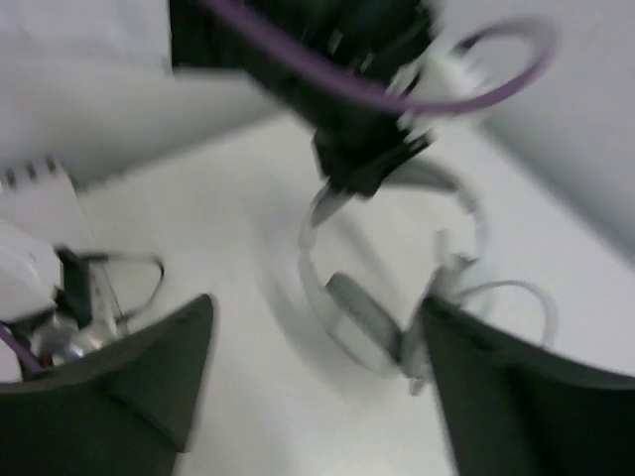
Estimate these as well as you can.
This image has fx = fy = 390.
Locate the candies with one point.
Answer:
Not in the image
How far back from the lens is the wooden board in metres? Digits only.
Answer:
No wooden board in this image
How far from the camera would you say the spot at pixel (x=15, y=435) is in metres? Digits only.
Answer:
0.053
